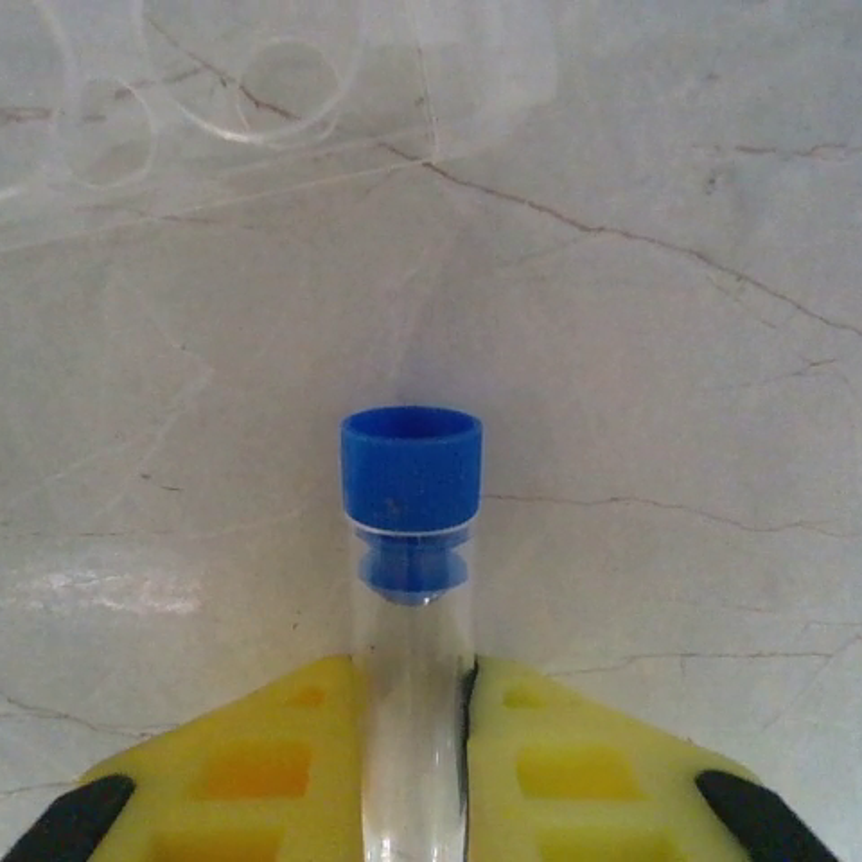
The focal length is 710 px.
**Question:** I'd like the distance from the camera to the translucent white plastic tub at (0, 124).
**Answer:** Roughly 0.07m

